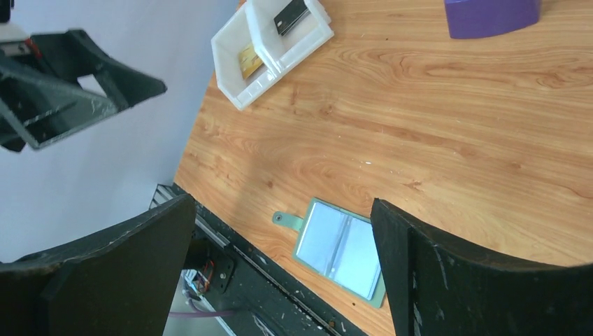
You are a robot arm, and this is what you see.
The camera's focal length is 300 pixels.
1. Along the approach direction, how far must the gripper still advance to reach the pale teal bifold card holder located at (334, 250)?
Roughly 4.1in ahead of the tips.
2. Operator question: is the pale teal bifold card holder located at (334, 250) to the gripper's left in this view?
no
